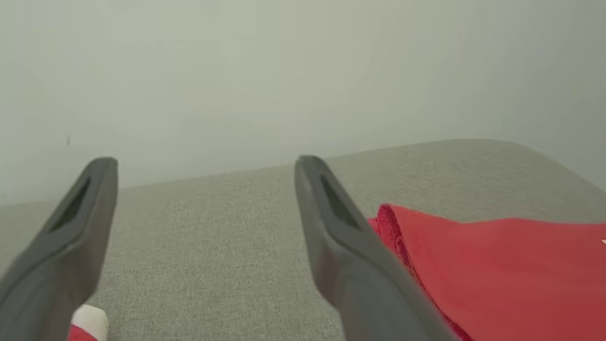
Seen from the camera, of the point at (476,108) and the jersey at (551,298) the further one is the point at (476,108).
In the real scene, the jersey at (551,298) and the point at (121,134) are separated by 0.49 meters, point to point.
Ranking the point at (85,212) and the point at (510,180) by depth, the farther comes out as the point at (510,180).
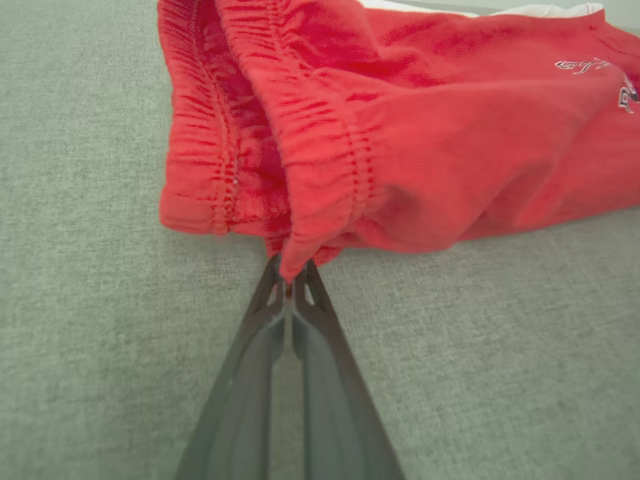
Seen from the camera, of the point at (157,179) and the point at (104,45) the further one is the point at (104,45).
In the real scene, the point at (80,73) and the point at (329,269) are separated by 0.15 meters, point to point.
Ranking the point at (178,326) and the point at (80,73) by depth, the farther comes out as the point at (80,73).
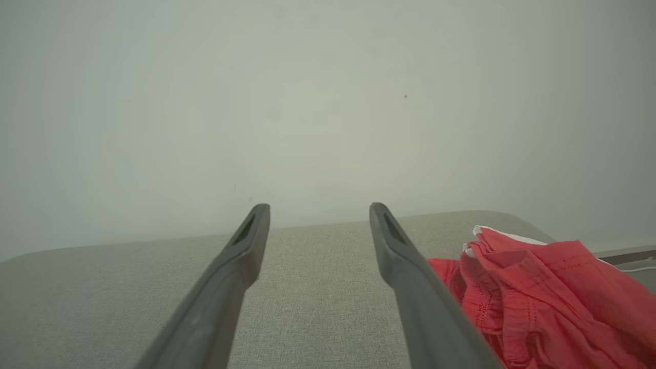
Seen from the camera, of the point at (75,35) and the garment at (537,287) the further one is the point at (75,35).
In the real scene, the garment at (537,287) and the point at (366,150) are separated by 0.42 meters, point to point.
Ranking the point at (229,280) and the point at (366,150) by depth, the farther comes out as the point at (366,150).
